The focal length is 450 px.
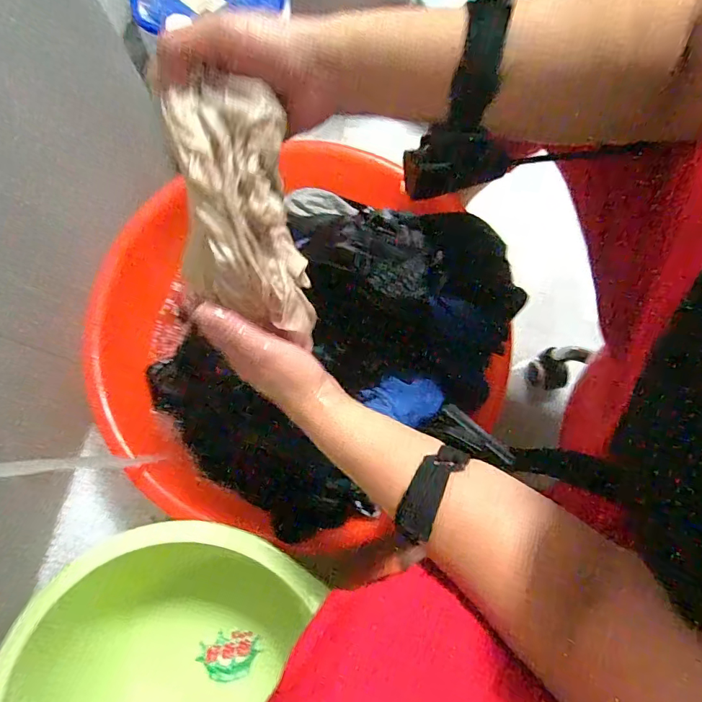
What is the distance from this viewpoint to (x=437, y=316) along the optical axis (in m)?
0.54

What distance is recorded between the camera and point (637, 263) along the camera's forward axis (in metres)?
0.42

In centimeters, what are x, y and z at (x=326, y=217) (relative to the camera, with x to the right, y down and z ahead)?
(-3.3, -18.0, 60.8)

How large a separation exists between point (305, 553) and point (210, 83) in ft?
1.41

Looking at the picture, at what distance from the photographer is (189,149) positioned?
0.923 ft

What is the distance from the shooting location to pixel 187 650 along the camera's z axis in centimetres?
60.2

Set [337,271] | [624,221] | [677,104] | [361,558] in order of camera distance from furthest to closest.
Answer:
[337,271] → [361,558] → [624,221] → [677,104]

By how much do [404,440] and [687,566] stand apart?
6.85 inches

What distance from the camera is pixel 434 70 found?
0.29 meters

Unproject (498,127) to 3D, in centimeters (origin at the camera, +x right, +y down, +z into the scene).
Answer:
(10.3, -15.6, 31.6)

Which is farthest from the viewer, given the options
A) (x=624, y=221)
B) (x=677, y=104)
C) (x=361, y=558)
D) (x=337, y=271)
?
(x=337, y=271)

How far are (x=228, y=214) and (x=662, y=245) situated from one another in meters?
0.37

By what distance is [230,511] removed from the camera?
508 millimetres

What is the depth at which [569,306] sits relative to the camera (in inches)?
28.48

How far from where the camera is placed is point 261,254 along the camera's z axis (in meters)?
0.31

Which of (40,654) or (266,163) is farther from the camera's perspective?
(40,654)

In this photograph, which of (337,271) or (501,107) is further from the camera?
(337,271)

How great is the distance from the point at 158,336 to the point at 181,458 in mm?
188

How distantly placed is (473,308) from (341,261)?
0.547ft

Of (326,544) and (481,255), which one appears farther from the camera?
(481,255)

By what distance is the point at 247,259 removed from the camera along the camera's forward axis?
308 millimetres

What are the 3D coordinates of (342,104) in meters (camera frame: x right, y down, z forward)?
(-0.006, -0.170, 0.312)

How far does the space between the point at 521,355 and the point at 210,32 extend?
62.5 cm
